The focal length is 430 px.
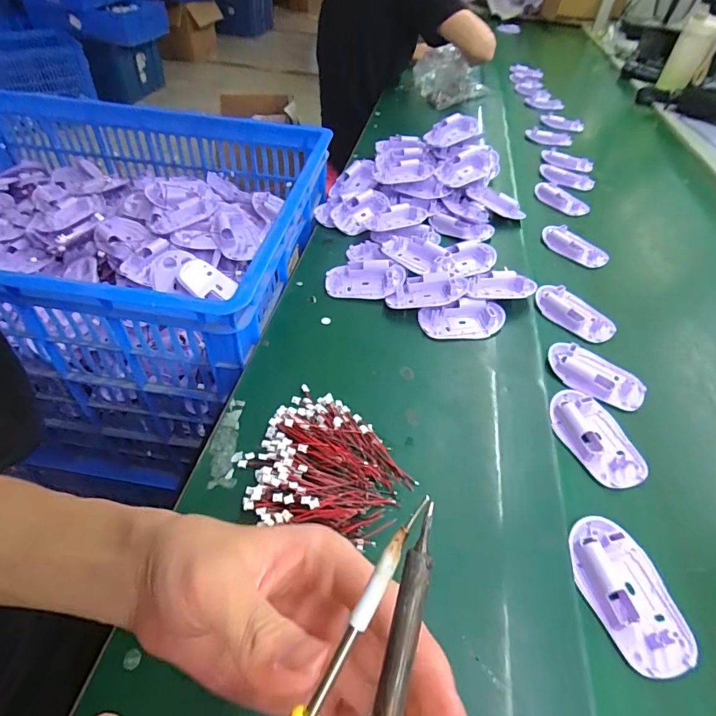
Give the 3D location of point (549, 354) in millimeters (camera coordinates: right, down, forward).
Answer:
(208, -6, 474)

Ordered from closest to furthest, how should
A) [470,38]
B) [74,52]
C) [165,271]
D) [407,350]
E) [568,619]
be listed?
[568,619], [407,350], [165,271], [470,38], [74,52]

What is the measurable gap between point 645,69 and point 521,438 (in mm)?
1314

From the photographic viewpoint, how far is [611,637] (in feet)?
1.01

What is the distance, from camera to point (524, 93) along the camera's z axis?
103.2 centimetres

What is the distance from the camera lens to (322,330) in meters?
0.49

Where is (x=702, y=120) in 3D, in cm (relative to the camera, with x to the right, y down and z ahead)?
(79.3, -54.9, 95.2)

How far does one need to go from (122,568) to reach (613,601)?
1.016 ft

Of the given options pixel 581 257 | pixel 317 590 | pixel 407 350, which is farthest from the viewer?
pixel 581 257

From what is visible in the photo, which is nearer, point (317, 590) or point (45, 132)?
point (317, 590)

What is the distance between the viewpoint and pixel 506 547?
13.34 inches

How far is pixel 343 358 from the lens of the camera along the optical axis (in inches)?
18.11

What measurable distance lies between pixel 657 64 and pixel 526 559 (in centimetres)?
141.2

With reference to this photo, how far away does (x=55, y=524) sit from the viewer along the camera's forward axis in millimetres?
258

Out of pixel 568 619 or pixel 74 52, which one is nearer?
pixel 568 619

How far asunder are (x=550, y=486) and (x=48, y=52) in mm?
2749

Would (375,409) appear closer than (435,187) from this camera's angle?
Yes

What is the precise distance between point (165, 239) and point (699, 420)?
2.093ft

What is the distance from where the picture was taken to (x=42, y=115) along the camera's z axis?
701 millimetres

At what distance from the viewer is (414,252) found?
0.54 meters

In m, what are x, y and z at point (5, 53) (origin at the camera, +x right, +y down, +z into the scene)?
(-1.678, -1.455, 1.931)

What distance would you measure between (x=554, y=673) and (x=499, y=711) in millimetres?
43

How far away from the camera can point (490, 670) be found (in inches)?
11.39
